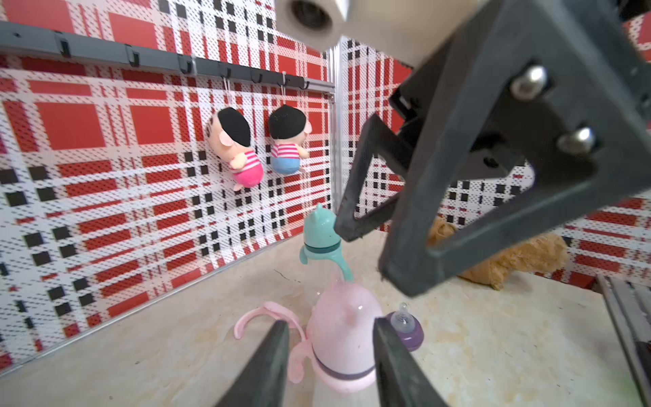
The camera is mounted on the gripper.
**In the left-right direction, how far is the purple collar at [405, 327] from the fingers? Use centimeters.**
Roughly 12.1 centimeters right for the purple collar at [405, 327].

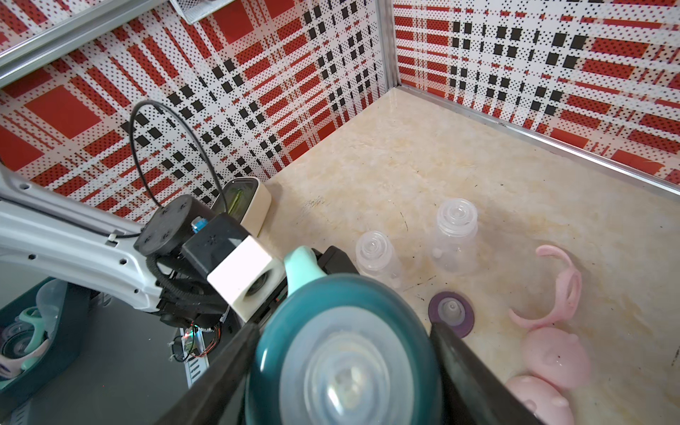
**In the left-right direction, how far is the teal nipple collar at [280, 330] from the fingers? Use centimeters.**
Roughly 2.1 centimeters left for the teal nipple collar at [280, 330].

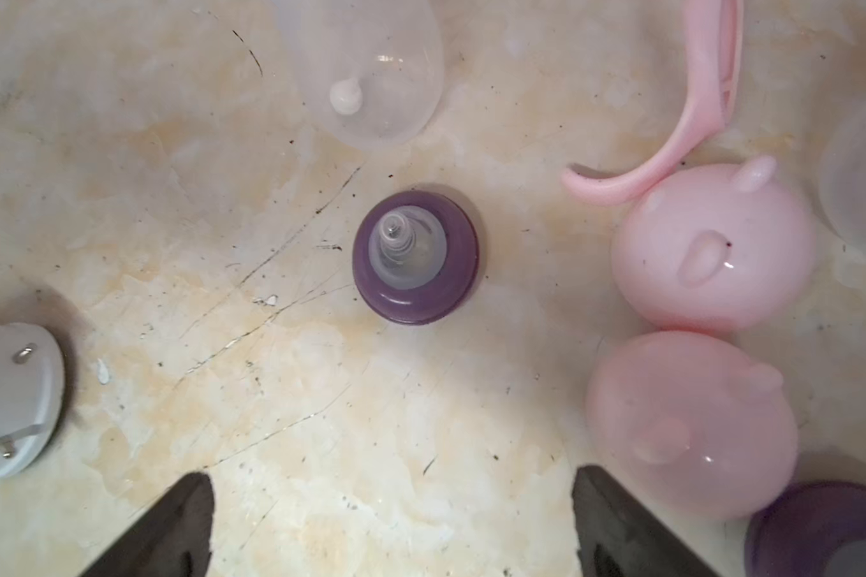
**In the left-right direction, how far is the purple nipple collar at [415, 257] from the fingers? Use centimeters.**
Roughly 1.2 centimeters right for the purple nipple collar at [415, 257].

